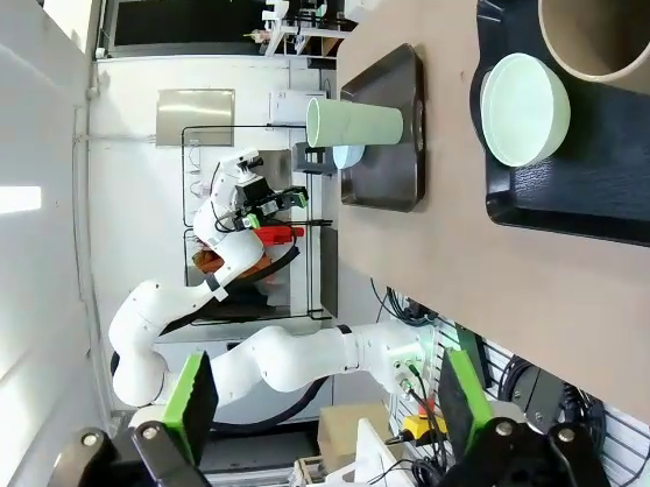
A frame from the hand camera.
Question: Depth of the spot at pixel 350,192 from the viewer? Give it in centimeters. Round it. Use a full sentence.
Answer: In camera coordinates, the spot at pixel 350,192 has a depth of 102 cm.

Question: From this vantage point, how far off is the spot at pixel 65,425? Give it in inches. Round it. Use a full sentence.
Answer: The spot at pixel 65,425 sits 107 in from the camera.

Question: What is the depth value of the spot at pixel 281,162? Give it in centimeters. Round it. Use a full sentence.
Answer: The estimated depth of the spot at pixel 281,162 from the camera is 419 cm.

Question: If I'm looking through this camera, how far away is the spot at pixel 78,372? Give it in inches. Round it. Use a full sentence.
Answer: From the viewpoint of this photo, the spot at pixel 78,372 is 125 in away.

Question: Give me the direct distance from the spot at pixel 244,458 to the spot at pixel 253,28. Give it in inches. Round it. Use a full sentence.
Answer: distance from the spot at pixel 244,458 to the spot at pixel 253,28 is roughly 197 in

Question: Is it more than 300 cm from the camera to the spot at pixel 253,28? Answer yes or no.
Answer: yes

